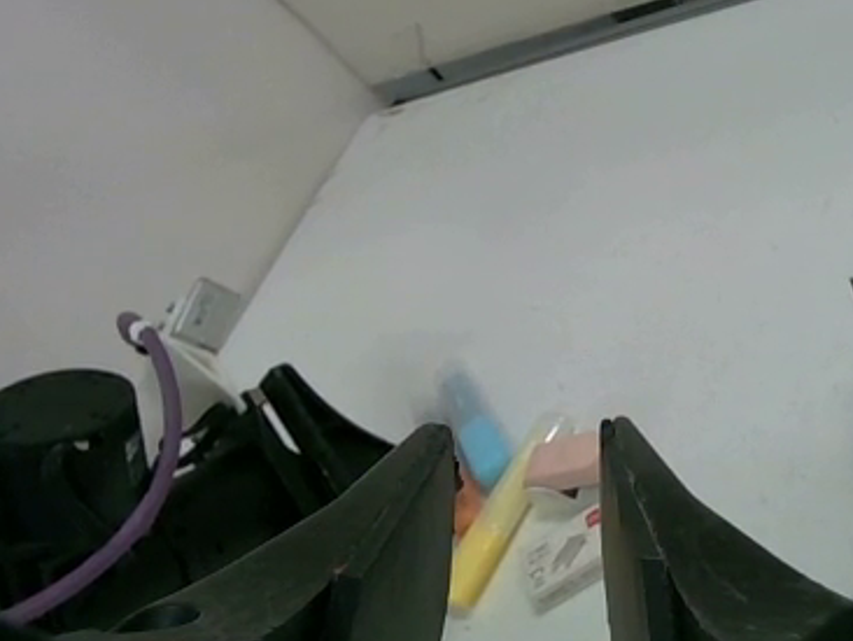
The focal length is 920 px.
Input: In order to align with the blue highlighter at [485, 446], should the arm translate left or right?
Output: left
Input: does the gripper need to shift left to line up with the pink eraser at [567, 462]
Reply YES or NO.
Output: NO.
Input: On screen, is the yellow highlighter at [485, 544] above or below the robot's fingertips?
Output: Below.
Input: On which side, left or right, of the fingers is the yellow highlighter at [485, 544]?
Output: left
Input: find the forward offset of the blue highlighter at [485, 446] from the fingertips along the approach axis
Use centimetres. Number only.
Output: 21
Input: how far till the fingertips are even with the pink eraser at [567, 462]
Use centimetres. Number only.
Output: 16
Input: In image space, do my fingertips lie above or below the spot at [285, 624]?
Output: Above.
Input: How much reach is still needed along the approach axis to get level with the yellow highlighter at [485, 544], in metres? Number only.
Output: 0.14
